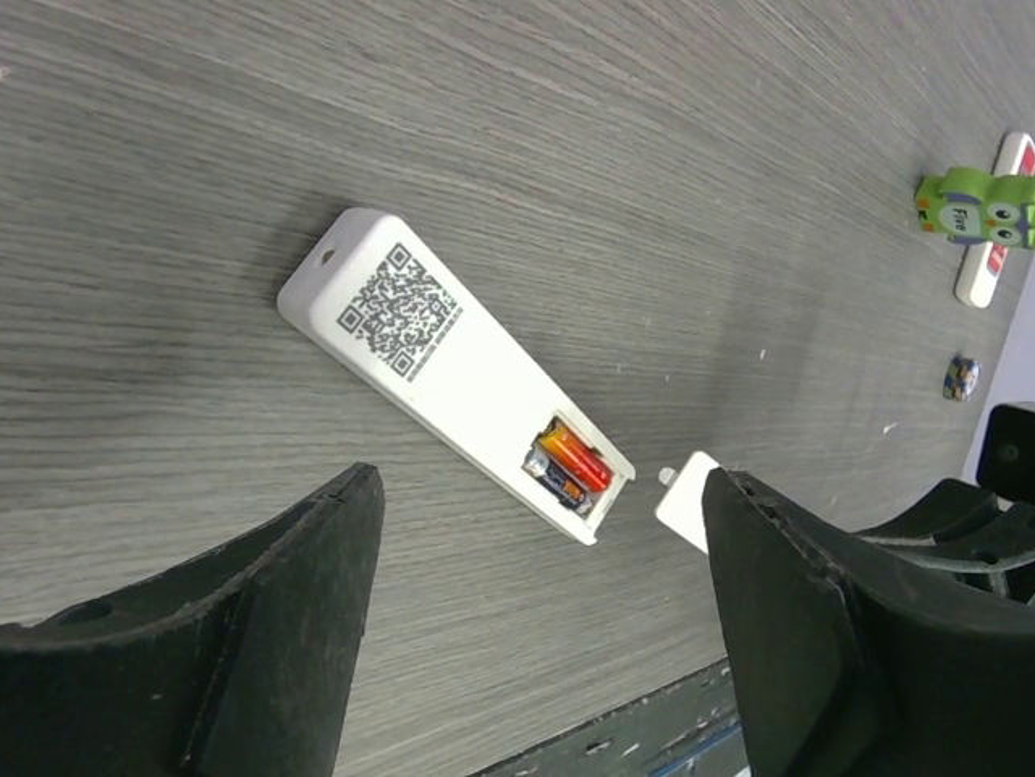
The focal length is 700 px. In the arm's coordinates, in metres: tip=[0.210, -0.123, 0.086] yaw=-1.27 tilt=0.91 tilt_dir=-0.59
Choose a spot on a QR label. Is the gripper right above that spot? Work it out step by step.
QR label: pixel (403, 311)
Spot straight below the gripper: (405, 408)
Error right in the image: about 0.001 m
Error up in the image: about 0.027 m
Image right, in the arm's axes = (cos(yaw), sin(yaw)) = (cos(-1.27), sin(-1.27)) = (0.296, -0.955)
Image up, in the arm's axes = (-sin(yaw), cos(yaw)) = (0.955, 0.296)
Move = error right * image right + error up * image up = 0.001 * (0.296, -0.955) + 0.027 * (0.955, 0.296) = (0.026, 0.007) m
Goal = tip + move = (0.210, -0.123) + (0.026, 0.007) = (0.236, -0.116) m
Distance to move = sqrt(0.026^2 + 0.007^2) = 0.027 m
Lined up (within 0.02 m)? 0.027 >= 0.02, so no
